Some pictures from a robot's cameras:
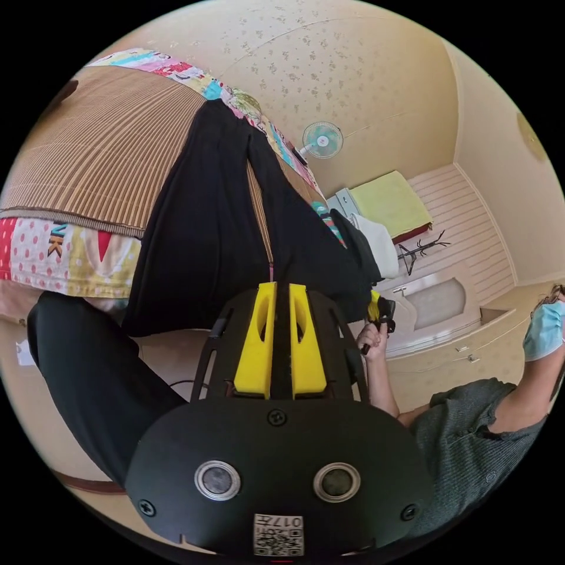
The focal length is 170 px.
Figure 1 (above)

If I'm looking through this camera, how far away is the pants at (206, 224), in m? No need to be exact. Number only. 0.3
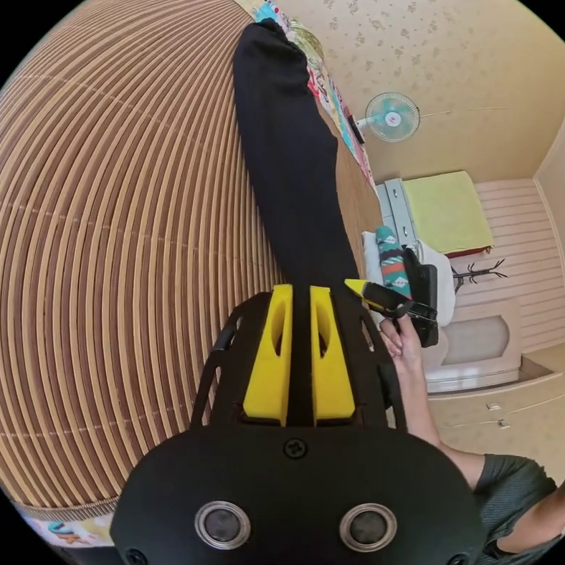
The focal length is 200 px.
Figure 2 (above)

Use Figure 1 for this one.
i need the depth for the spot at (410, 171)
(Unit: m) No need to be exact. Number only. 2.2
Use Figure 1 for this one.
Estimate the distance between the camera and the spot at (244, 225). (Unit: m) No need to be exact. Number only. 0.4
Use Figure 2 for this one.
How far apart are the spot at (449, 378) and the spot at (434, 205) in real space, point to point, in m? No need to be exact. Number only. 2.6
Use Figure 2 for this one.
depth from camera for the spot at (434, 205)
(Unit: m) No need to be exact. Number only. 2.2
